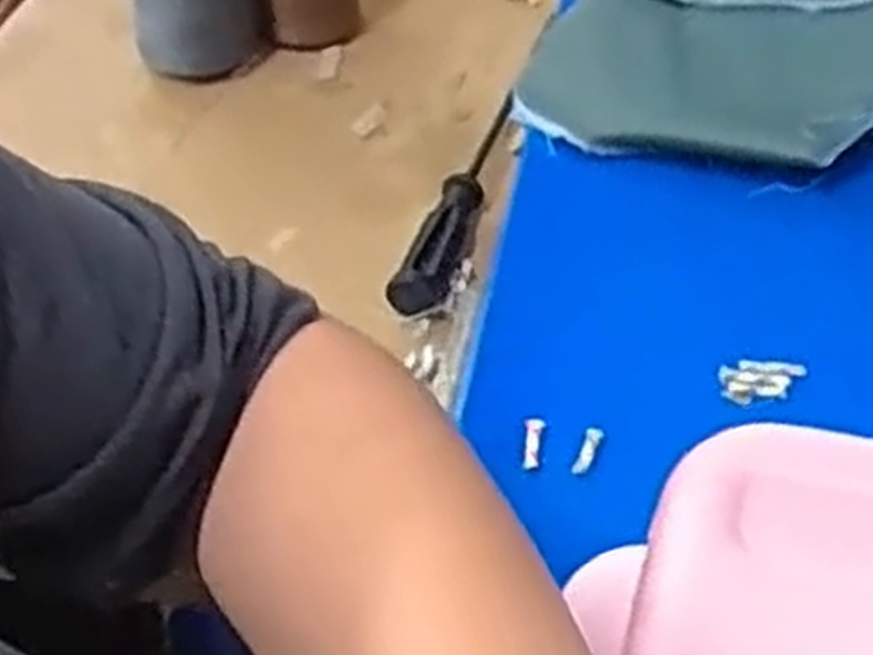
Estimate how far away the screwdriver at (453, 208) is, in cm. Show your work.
Opposite edges: (513, 93), (392, 309)
Real span parallel to the image plane: about 12.8 cm
Span in the image = sqrt((513 - 392)^2 + (309 - 93)^2) = 248 px
Focal length: about 1290 px
Depth = focal length * real span / span in the image = 1290 * 12.8 / 248 = 66.6 cm
